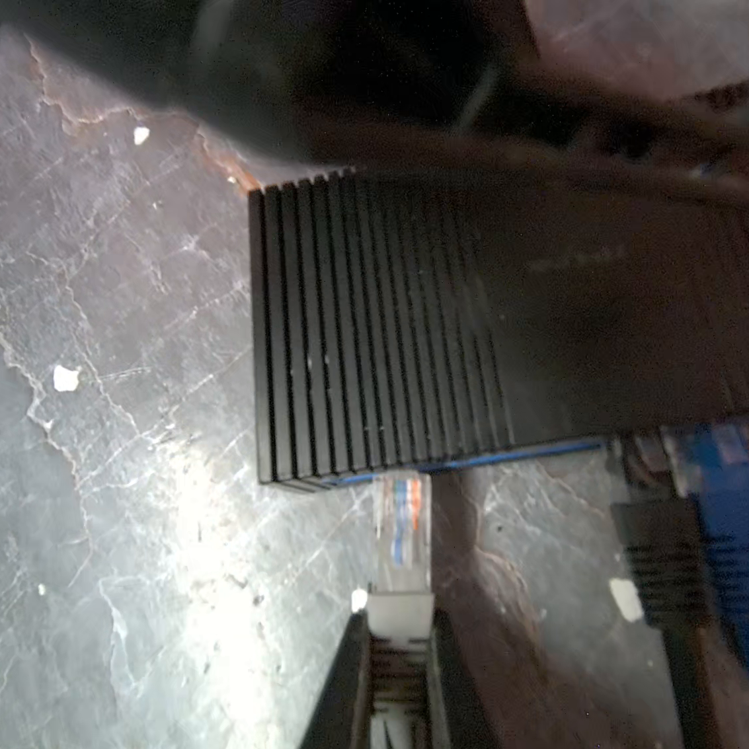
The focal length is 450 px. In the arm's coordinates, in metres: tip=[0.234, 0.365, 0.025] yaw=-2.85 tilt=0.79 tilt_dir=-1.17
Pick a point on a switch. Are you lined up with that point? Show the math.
Switch: at (450, 309)
Going straight down, the gripper lands at: (385, 639)
Gap right in the image ≈ 0.015 m
Gap up in the image ≈ 0.061 m
Image right, in the arm's axes = (cos(yaw), sin(yaw)) = (cos(-2.85), sin(-2.85)) = (-0.958, -0.287)
Image up, in the arm's axes = (-sin(yaw), cos(yaw)) = (0.287, -0.958)
Move = gap right · image right + gap up · image up = 0.015 · (-0.958, -0.287) + 0.061 · (0.287, -0.958) = (0.003, -0.063) m
New position = tip + move = (0.234, 0.365) + (0.003, -0.063) = (0.237, 0.302) m
Distance to move = √(0.003² + (-0.063)²) = 0.063 m
Lined up (within 0.02 m)? 0.063 ≥ 0.02, so no
